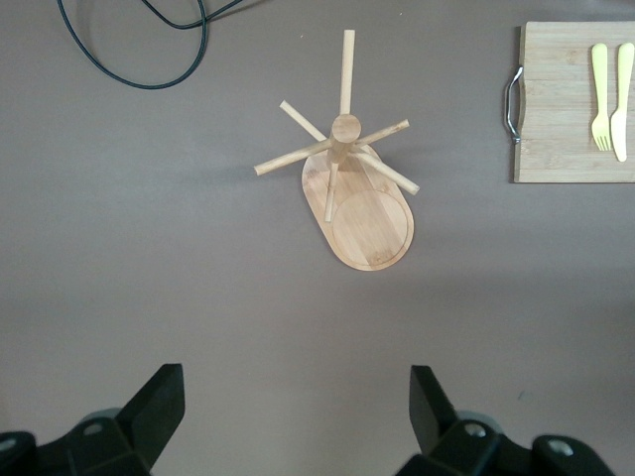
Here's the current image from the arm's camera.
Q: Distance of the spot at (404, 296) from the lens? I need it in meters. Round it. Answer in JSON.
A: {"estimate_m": 0.63}
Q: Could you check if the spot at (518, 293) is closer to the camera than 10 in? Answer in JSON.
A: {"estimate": false}
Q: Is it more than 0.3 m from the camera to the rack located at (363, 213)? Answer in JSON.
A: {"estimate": true}
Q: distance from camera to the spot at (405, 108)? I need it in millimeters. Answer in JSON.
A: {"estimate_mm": 600}
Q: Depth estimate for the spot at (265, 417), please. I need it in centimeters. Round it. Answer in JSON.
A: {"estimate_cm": 65}
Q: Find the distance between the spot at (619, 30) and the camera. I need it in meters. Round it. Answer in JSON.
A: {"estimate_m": 0.57}
